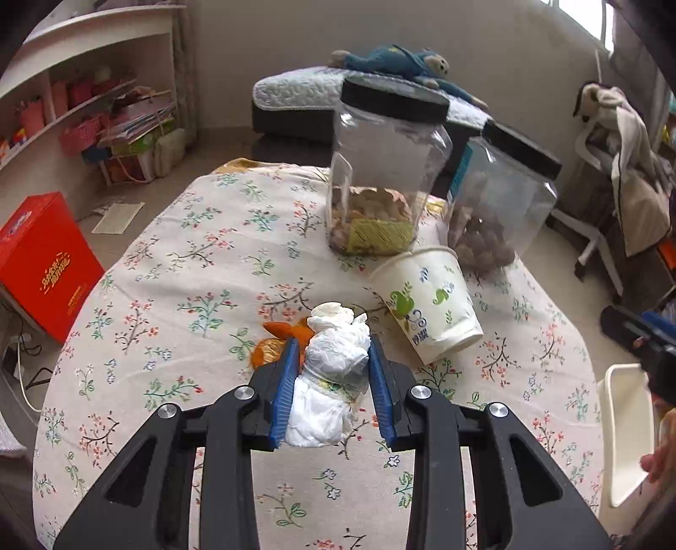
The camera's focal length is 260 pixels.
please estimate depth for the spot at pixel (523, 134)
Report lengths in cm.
19.5

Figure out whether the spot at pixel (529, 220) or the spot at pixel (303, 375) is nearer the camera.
spot at pixel (303, 375)

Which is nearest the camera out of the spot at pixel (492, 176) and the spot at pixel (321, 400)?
spot at pixel (321, 400)

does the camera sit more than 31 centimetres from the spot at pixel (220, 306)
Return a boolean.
False

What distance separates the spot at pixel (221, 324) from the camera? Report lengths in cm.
20.1

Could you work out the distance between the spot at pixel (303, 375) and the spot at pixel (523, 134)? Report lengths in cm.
31.1

